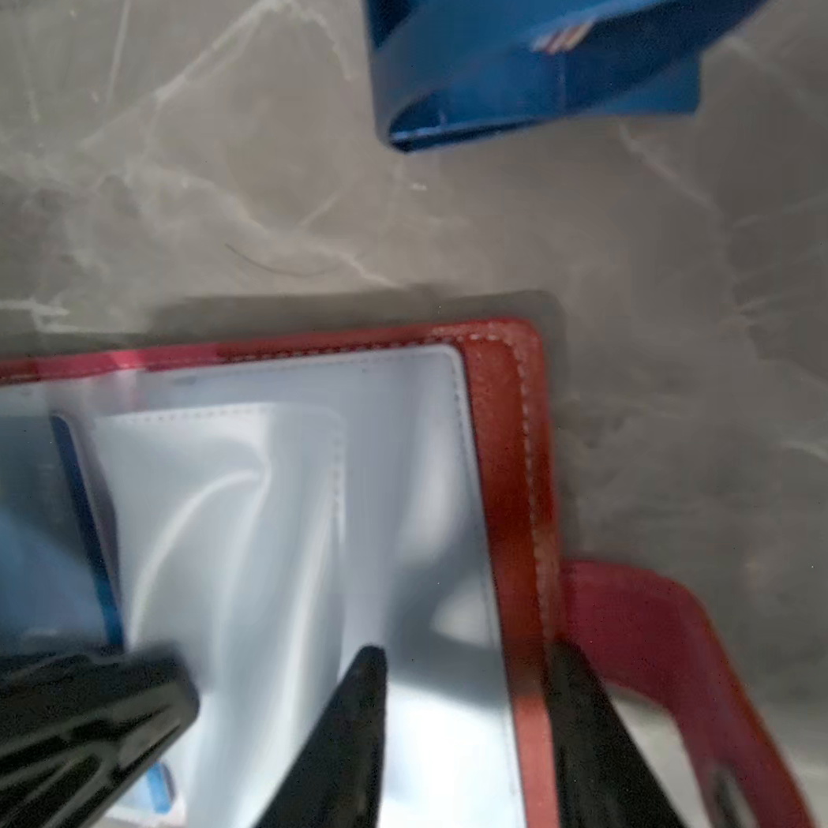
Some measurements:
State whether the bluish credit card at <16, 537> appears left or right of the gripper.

left

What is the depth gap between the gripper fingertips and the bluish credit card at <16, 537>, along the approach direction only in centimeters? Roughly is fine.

3

